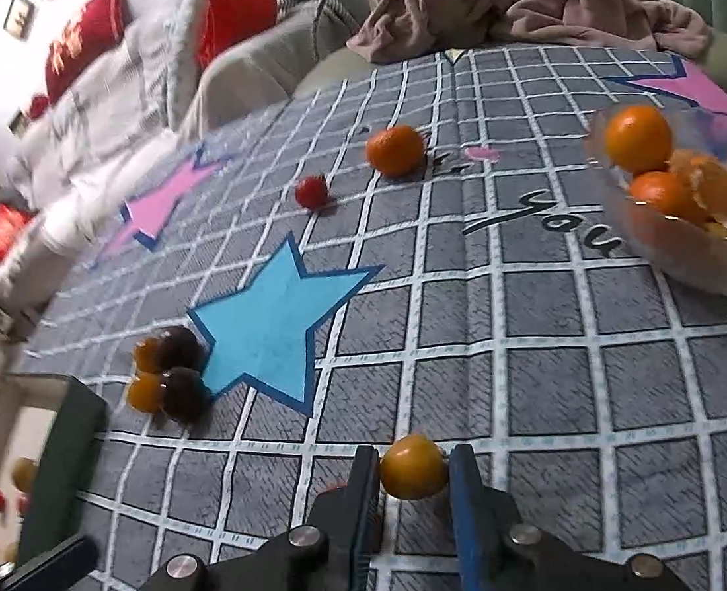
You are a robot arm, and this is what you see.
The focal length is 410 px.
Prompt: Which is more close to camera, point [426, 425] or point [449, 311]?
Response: Point [426, 425]

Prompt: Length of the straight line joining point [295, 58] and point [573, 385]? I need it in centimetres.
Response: About 100.0 centimeters

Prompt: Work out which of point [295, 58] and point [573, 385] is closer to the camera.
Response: Point [573, 385]

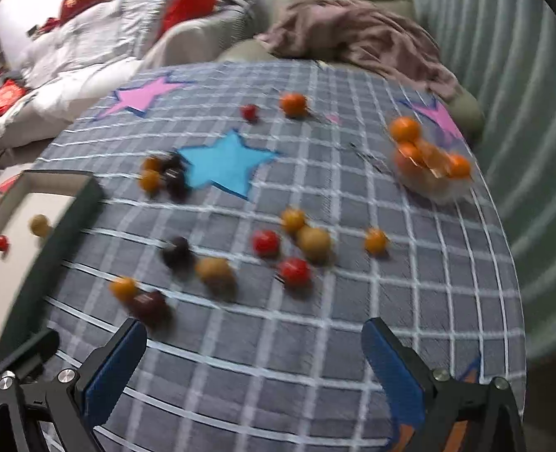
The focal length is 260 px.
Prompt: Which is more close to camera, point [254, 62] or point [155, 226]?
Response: Point [155, 226]

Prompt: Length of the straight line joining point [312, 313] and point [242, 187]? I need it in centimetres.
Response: About 14.1 centimeters

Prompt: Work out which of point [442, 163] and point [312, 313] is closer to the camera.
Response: Point [312, 313]

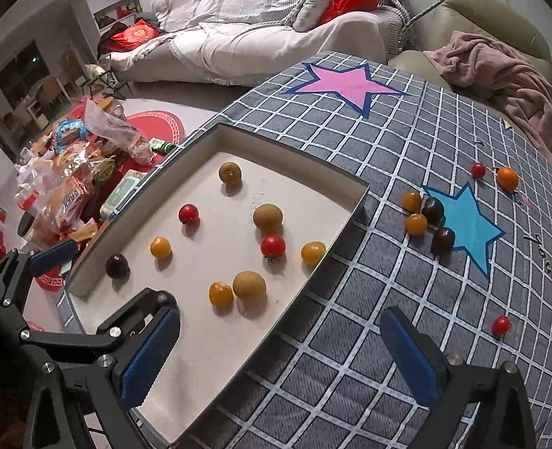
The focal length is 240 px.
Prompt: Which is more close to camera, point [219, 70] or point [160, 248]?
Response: Point [160, 248]

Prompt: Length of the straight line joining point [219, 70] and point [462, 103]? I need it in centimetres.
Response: About 122.9 centimeters

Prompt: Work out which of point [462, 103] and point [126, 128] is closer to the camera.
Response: Point [462, 103]

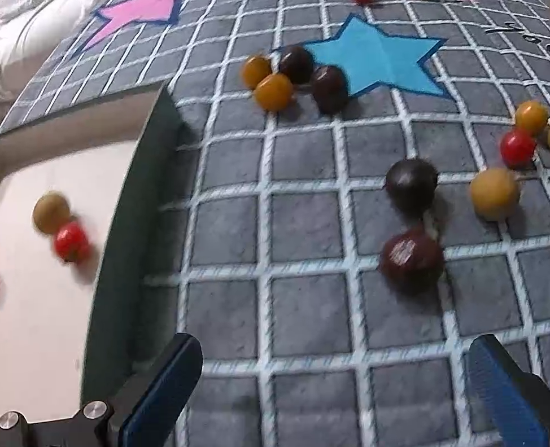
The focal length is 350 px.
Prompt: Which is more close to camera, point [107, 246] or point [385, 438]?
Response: Point [385, 438]

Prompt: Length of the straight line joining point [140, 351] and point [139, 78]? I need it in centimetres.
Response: About 22.2 centimeters

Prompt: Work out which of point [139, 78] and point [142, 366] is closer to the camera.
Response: Point [142, 366]

